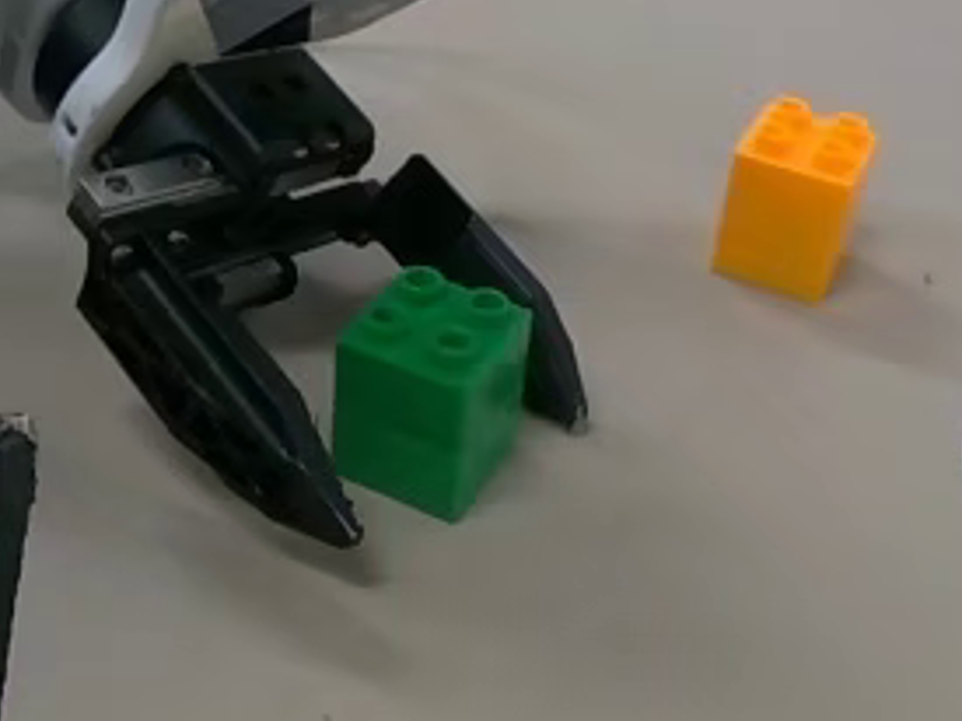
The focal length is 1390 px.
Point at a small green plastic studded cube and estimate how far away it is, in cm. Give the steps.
Location: (435, 351)
Edge pixels: (392, 494), (460, 288)
Size in the image = sqrt((460 - 392)**2 + (494 - 288)**2) = 217 px
Real size ~ 4.4 cm
Depth = focal length * real size / size in the image = 1390 * 4.4 / 217 = 28.2 cm
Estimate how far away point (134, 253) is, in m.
0.280
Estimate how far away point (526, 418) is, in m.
0.307
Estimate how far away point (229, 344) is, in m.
0.273
